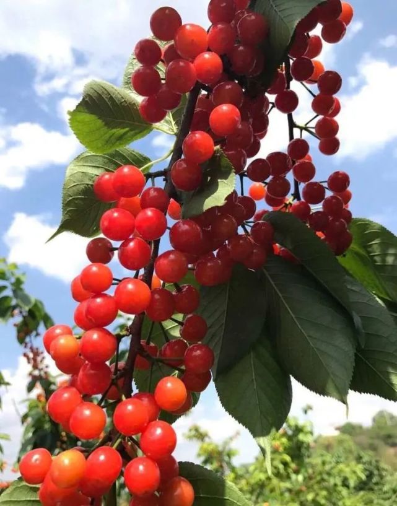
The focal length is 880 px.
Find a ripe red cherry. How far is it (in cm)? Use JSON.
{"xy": [158, 440], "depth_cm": 44.4}
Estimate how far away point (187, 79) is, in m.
0.521
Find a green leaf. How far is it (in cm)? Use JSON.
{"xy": [309, 329], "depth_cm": 51.5}
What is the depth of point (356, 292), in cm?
54.8
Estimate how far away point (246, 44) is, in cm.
52.4
